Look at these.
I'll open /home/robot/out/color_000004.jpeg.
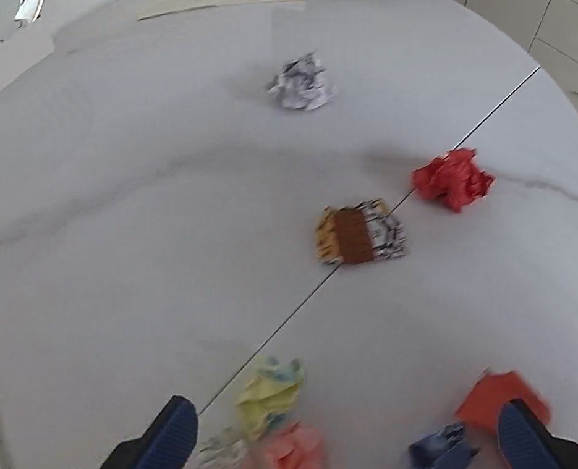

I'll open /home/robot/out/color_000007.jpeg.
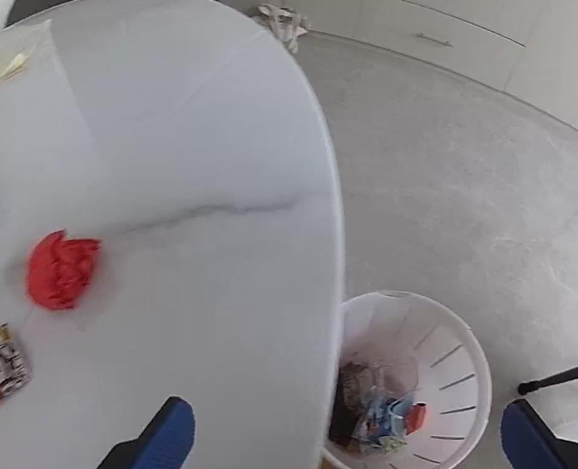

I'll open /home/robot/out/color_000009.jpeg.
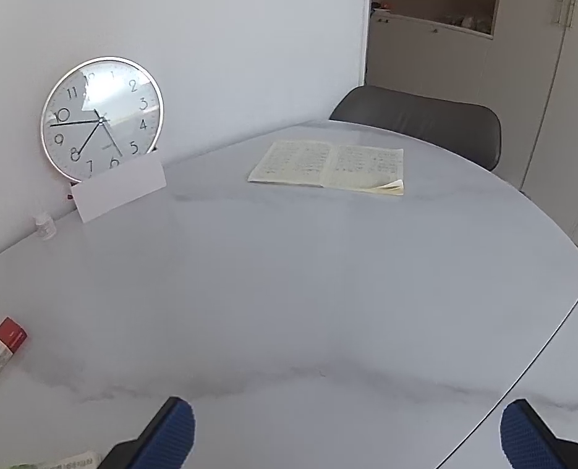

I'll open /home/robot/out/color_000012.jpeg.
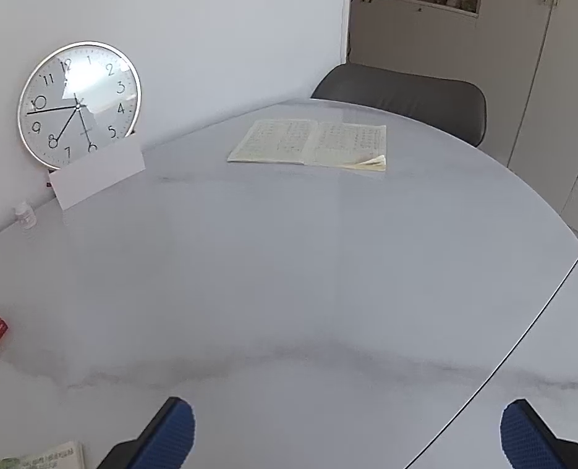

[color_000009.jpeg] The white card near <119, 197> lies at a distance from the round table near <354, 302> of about 52 centimetres.
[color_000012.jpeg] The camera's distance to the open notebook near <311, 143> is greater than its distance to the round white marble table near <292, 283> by 30 centimetres.
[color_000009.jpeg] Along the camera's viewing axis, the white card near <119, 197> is 72 centimetres out.
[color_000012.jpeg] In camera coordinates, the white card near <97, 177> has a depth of 69 centimetres.
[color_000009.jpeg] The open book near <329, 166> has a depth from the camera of 80 centimetres.
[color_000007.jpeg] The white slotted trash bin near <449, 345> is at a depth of 50 centimetres.
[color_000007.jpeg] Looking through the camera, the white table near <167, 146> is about 34 centimetres away.
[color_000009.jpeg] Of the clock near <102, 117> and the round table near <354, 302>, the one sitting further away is the clock.
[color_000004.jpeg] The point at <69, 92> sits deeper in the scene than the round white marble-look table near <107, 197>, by 13 centimetres.
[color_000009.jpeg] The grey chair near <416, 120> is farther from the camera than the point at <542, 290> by 49 centimetres.
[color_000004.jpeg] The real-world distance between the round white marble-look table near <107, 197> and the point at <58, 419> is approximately 20 centimetres.
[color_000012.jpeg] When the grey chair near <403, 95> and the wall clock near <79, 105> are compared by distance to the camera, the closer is the wall clock.
